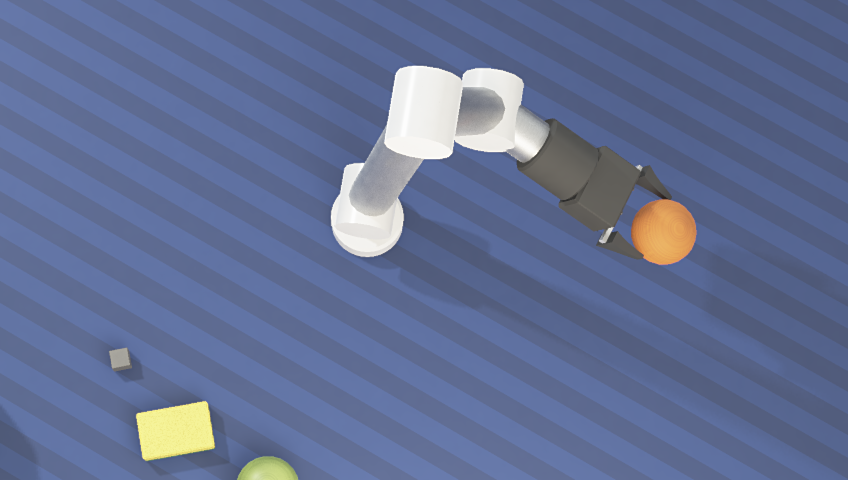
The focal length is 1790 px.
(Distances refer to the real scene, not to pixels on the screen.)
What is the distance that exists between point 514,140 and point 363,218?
24.4 centimetres

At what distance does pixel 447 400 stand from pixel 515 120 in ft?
1.389

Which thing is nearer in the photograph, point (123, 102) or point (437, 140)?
point (437, 140)

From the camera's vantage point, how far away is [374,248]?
2316 millimetres

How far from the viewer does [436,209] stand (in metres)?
2.367

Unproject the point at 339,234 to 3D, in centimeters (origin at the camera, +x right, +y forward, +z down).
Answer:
(-11.0, 231.9, -0.7)

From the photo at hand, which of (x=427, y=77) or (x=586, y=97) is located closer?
(x=427, y=77)

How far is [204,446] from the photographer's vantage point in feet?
7.388

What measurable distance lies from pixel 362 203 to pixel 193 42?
0.399 metres

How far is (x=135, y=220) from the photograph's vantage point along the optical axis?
234.8 cm

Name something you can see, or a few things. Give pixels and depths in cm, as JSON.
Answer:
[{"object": "sponge", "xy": [175, 431], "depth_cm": 225.5}]

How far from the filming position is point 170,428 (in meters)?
2.256

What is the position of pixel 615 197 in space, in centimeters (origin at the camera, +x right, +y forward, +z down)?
(22.7, 212.3, -5.0)

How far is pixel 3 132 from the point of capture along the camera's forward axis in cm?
237.1

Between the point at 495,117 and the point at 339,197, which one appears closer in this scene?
the point at 495,117

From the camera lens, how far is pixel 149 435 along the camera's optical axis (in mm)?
2252

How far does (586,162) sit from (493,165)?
0.306 meters

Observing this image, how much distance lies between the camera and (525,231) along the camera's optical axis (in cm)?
236.4
